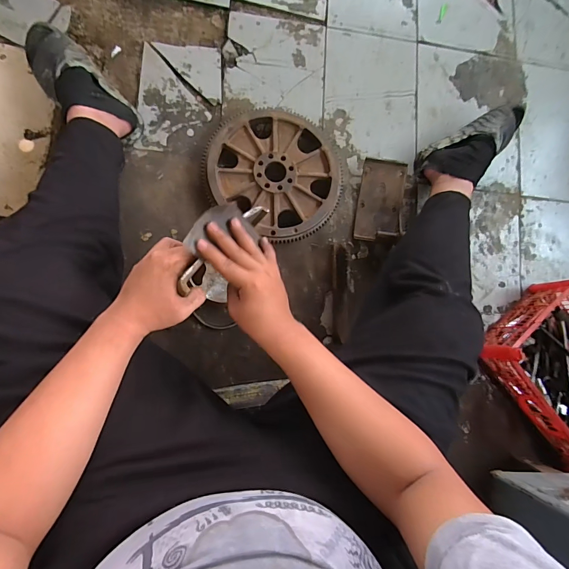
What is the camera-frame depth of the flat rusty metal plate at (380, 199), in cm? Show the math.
Edge pixels: (382, 160), (374, 240)
True size across the line of sight ≈ 20.1 cm
Apparent size = √((382 − 374)² + (240 − 160)²) = 80 px
Focal length ≈ 360 px
Depth = focal length × true size ÷ apparent size = 360 × 20.1 ÷ 80 = 90.5 cm
